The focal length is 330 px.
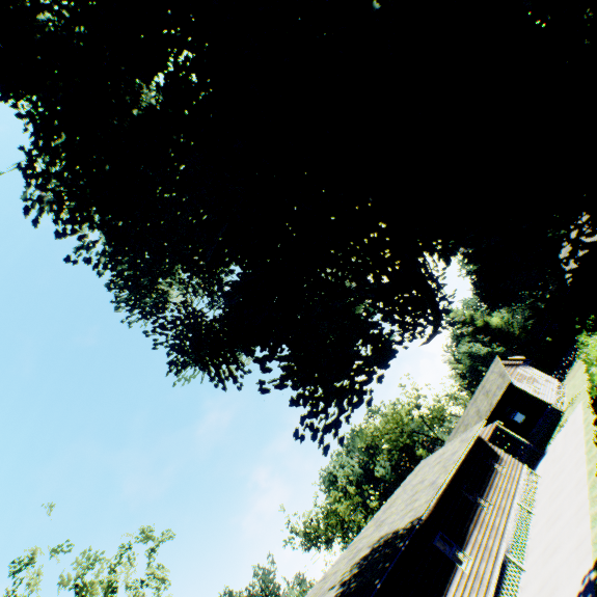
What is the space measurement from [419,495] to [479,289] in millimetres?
71180

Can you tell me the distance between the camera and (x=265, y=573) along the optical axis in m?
76.6

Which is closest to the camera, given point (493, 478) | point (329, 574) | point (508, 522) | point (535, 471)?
point (329, 574)

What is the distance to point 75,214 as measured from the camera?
11112 millimetres

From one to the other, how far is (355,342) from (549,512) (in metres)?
15.0

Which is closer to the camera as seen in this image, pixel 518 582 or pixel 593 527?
pixel 593 527

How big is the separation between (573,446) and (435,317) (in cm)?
1640

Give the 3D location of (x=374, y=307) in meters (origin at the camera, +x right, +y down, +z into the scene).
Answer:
(3.05, 0.42, 13.59)

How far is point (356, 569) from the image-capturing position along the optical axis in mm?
14072

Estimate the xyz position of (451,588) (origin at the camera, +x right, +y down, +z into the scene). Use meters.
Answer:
(6.22, 11.88, 13.35)

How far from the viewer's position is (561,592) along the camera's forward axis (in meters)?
11.2

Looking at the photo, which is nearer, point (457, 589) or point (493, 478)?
point (457, 589)

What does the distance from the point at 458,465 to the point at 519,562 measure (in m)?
5.82

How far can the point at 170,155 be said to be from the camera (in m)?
11.3

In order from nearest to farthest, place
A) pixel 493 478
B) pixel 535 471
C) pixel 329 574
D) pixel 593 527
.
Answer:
pixel 593 527, pixel 329 574, pixel 493 478, pixel 535 471

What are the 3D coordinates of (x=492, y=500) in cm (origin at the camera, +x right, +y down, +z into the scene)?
(1121, 1178, 1922)

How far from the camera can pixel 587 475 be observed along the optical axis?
1551 cm

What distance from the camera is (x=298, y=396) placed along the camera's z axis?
15478mm

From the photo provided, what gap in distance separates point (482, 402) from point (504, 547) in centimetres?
2057

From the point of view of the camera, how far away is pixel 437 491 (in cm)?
1651

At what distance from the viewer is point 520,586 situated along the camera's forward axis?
1461 cm

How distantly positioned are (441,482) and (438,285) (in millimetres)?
10537

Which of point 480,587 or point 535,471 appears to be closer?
point 480,587
